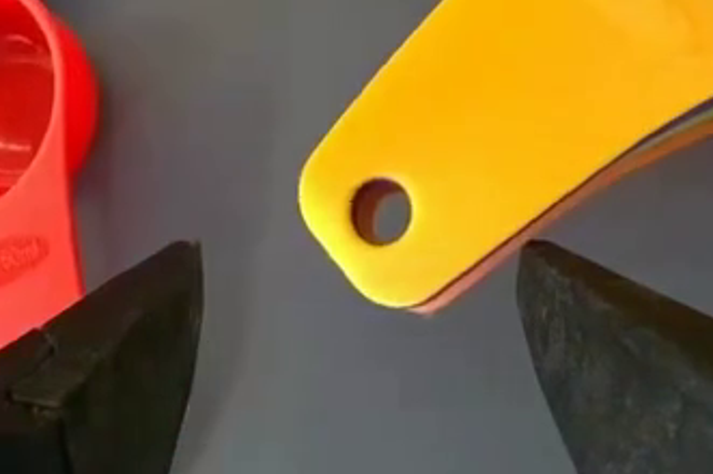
Centering the claw on the yellow handle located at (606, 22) means moving it 3.1 cm to the right and 3.9 cm up.
